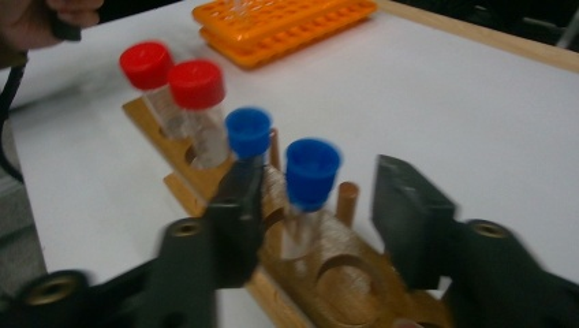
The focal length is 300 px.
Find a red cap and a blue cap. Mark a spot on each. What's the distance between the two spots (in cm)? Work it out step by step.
Red cap: pixel (195, 78), depth: about 10.8 cm
Blue cap: pixel (314, 182), depth: about 8.1 cm
Gap across the image: about 5.5 cm
Depth gap = 10.8 - 8.1 = 2.7 cm
Distance = sqrt(gap across the image^2 + depth gap^2) = sqrt(5.5^2 + 2.7^2) = 6.1 cm
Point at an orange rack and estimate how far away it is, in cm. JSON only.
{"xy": [258, 33], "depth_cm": 33.4}
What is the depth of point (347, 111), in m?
0.300
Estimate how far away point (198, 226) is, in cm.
7.0
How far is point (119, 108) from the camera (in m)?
0.328
